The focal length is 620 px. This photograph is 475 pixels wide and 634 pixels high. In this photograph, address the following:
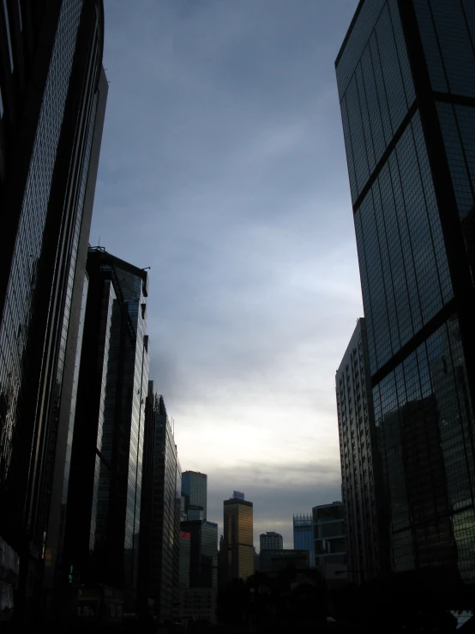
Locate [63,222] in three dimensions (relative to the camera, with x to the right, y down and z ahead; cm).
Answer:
(-2172, -1174, 7669)

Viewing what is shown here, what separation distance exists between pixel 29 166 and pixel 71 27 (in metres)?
33.7

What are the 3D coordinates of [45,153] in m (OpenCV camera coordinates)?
(-18.87, -16.05, 60.38)

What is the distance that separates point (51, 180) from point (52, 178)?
3.40m

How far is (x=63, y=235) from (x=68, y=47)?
73.1 feet

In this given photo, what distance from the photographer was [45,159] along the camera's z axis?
200 feet

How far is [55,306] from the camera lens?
75.9m

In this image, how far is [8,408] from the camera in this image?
5528 centimetres

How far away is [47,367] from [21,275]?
22.4 m

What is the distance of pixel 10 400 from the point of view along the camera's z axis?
5656 centimetres

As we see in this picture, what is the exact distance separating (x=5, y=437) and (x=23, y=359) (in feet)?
30.7

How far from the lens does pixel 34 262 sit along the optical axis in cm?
6300

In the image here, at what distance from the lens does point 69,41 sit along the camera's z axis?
73688mm

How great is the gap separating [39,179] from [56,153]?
16.4 meters

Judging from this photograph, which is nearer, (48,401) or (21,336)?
(21,336)

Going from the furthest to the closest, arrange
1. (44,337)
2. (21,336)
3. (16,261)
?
(44,337) → (21,336) → (16,261)

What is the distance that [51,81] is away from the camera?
198 ft

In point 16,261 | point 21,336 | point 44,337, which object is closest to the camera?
point 16,261

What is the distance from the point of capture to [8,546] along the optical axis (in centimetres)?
5225

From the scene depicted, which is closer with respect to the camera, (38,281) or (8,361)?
(8,361)

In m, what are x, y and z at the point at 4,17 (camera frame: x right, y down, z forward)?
(-15.55, -19.99, 41.16)

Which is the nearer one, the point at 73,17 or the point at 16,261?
the point at 16,261

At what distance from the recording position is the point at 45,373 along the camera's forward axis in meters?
72.8
